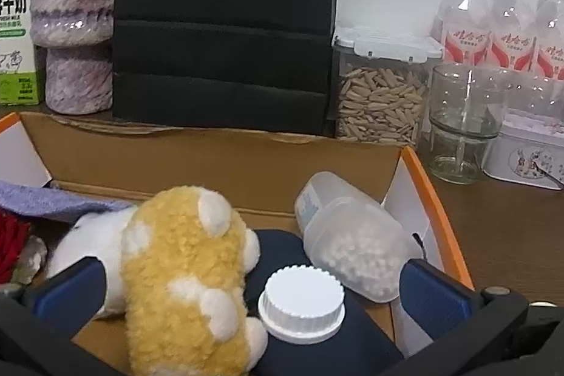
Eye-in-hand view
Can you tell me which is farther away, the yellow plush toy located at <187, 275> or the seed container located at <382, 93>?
seed container
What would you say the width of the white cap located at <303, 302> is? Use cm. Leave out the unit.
4.0
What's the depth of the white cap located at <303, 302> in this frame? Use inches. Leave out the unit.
7.7
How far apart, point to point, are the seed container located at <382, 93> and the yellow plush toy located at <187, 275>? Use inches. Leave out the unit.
13.5
